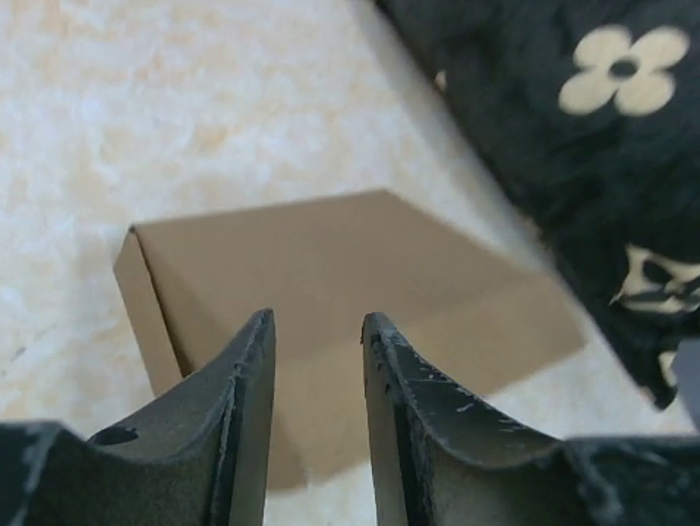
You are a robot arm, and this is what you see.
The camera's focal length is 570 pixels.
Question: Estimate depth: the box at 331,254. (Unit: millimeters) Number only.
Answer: 429

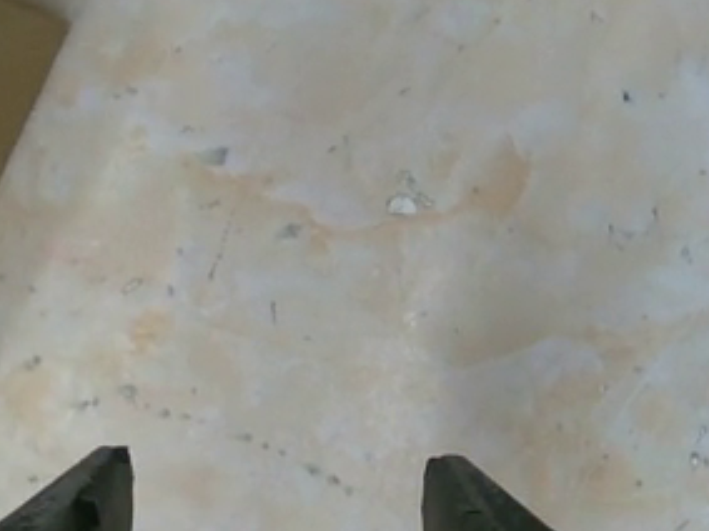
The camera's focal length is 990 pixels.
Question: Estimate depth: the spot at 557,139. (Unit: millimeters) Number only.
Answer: 263

